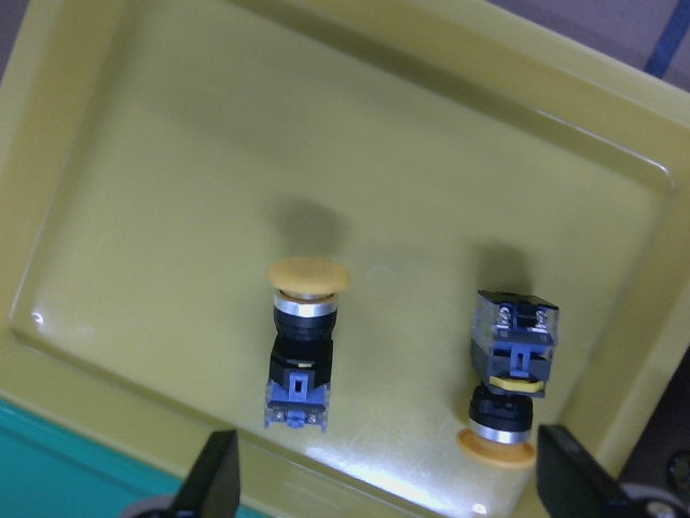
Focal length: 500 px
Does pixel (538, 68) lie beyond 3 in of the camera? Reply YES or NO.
YES

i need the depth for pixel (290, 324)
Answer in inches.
around 8.6 in

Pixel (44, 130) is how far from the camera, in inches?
around 9.3 in

